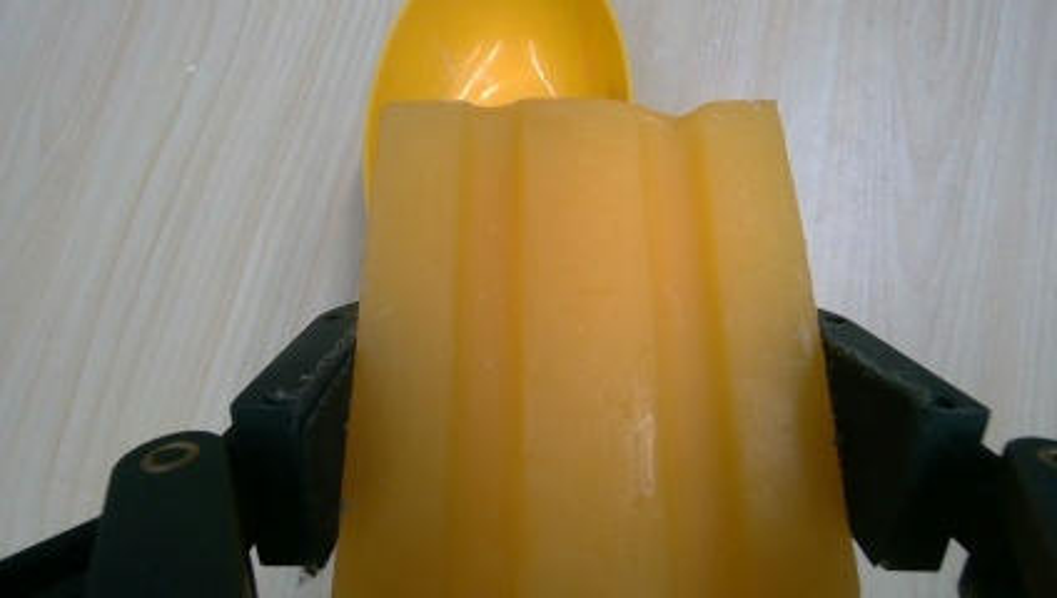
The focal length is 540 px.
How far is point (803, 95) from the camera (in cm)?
20.9
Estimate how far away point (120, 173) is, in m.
0.224
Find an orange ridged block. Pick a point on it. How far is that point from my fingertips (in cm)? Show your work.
Where the fingertips would meet: at (574, 335), depth ~ 11.4 cm
Orange ridged block: at (592, 449), depth ~ 7.2 cm
Ahead = object depth - fingertip depth = 7.2 - 11.4 = -4.2 cm
Right of the fingertips ~ -0.1 cm
Down from the fingertips ~ 1.3 cm
Total distance = sqrt(ahead**2 + right**2 + down**2) = sqrt((-4.2)**2 + (-0.1)**2 + 1.3**2) = 4.4 cm
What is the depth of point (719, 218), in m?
0.080
